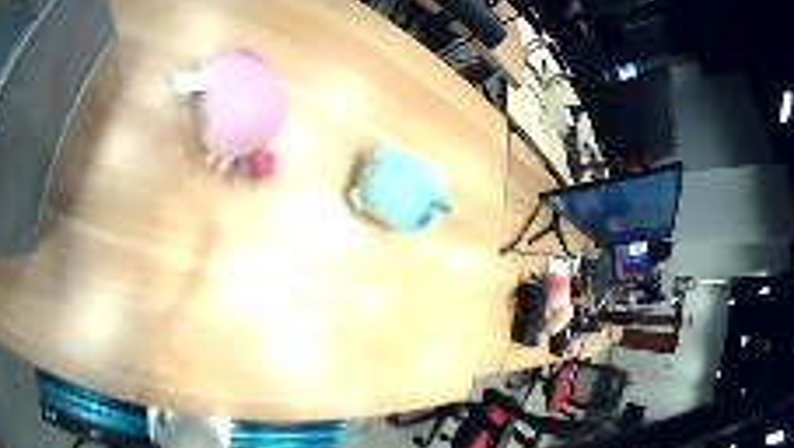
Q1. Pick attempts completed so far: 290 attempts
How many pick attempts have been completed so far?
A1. 290 attempts

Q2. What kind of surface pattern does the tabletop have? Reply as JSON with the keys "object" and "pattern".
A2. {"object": "tabletop", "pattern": "light wood grain"}

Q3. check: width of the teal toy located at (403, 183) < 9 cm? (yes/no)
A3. no

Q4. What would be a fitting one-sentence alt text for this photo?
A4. A blurry, tilted view of a wooden table with two colourful objects on it and a monitor in the background.

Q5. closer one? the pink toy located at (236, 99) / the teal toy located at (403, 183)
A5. the pink toy

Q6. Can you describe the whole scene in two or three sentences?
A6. A light wooden table fills much of the view, with a rounded pink object and a teal object resting on it. To the right are a dark monitor on a stand, red and black chairs and assorted cluttered equipment. The picture is blurry and tilted, with bright glare on the table.

